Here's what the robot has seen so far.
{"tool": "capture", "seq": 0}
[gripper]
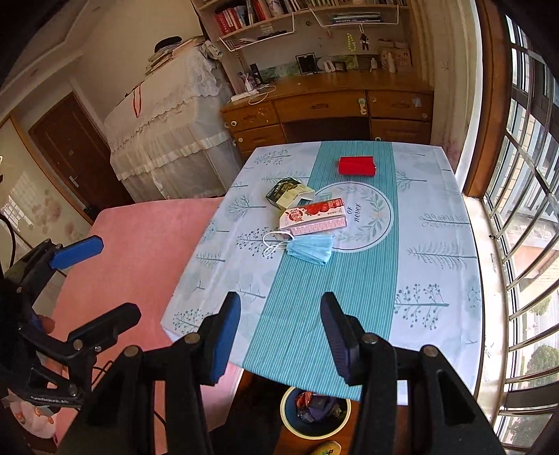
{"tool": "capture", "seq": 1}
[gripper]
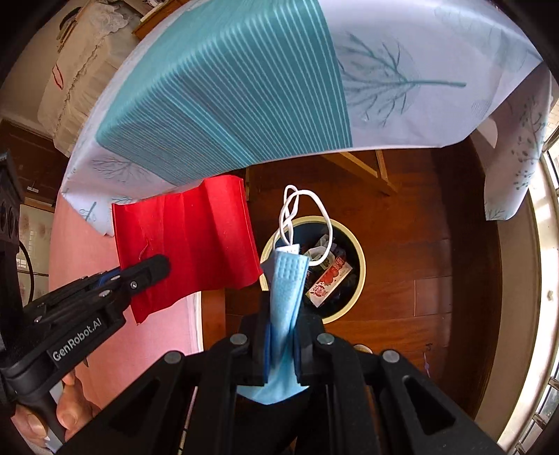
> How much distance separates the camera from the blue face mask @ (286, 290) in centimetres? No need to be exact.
~9 centimetres
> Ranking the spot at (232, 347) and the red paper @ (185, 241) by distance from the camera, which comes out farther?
the red paper @ (185, 241)
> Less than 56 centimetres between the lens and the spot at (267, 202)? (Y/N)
N
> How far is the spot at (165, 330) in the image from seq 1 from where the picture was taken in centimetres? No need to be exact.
~40 centimetres
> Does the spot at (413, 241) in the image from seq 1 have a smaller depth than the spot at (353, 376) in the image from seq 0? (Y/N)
N
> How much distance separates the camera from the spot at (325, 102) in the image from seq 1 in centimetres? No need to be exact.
~13 centimetres
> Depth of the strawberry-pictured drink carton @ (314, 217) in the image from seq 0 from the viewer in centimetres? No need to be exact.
~42 centimetres
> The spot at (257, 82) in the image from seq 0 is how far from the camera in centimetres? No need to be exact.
~121 centimetres
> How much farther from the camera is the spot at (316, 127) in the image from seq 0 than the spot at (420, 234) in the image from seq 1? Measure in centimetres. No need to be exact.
46 centimetres
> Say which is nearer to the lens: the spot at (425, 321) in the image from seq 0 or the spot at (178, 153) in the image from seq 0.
the spot at (425, 321) in the image from seq 0
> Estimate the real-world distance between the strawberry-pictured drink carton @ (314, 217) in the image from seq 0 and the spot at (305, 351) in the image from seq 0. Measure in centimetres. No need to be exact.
~25 centimetres
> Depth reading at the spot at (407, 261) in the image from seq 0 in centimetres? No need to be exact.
~35 centimetres
